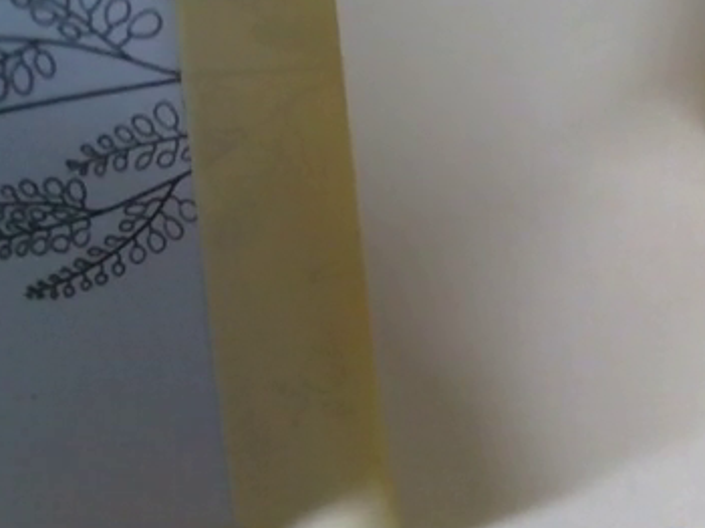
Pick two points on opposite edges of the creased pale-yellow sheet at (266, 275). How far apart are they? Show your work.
True size ≈ 1.8 cm
Edge pixels: (209, 284), (358, 262)
Apparent size = √((358 - 209)² + (284 - 262)²) = 151 px
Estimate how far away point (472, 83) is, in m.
0.094
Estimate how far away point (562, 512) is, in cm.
11.9
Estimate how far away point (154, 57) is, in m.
0.078
